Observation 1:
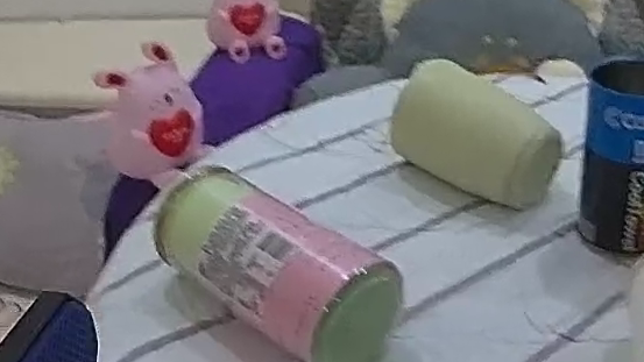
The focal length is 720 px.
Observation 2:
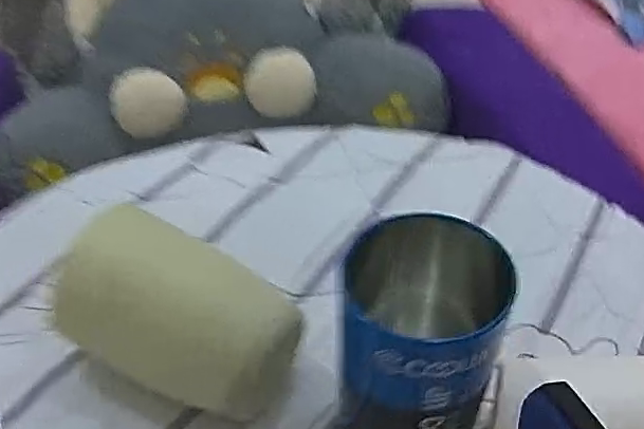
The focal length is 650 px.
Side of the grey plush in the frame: left.
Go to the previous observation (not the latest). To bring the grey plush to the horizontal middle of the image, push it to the left.
